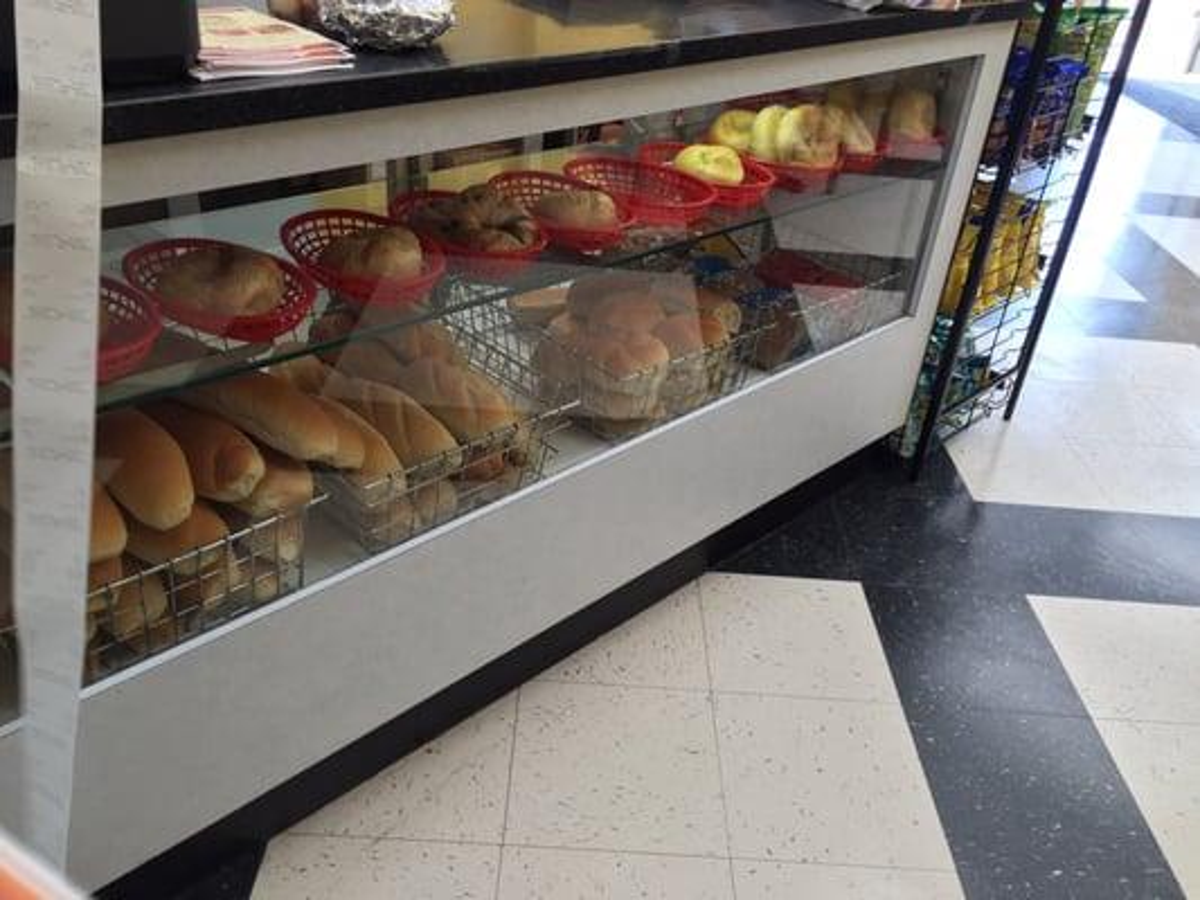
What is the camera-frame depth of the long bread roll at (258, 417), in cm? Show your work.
Edge pixels: (207, 383), (335, 457)
True size across the view ≈ 18.0 cm
Size in the image = √((335 − 207)² + (457 − 383)²) = 148 px
Focal length ≈ 970 px
Depth = focal length × true size ÷ size in the image = 970 × 18.0 ÷ 148 = 118.0 cm
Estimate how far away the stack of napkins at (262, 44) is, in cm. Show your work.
Edge pixels: (190, 68), (355, 56)
True size across the view ≈ 16.1 cm
Size in the image = √((355 − 190)² + (68 − 56)²) = 165 px
Depth = focal length × true size ÷ size in the image = 970 × 16.1 ÷ 165 = 94.6 cm
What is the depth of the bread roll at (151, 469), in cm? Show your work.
Edge pixels: (105, 412), (181, 524)
True size across the view ≈ 14.7 cm
Size in the image = √((181 − 105)² + (524 − 412)²) = 135 px
Depth = focal length × true size ÷ size in the image = 970 × 14.7 ÷ 135 = 105.6 cm
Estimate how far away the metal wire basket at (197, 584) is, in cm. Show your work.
Edge pixels: (88, 623), (310, 524)
True size across the view ≈ 28.1 cm
Size in the image = √((310 − 88)² + (623 − 524)²) = 243 px
Depth = focal length × true size ÷ size in the image = 970 × 28.1 ÷ 243 = 112.2 cm
